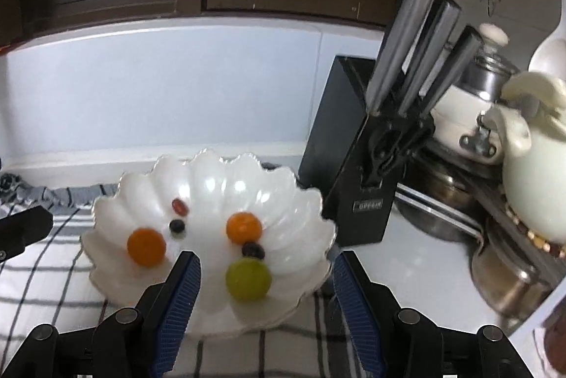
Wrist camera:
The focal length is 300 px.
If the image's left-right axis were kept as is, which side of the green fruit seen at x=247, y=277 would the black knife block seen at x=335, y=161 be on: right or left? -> right
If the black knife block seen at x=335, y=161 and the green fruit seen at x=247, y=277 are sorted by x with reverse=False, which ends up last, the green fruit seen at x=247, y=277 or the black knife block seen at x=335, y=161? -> the black knife block
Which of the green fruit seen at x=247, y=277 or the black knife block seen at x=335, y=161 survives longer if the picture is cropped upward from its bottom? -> the black knife block
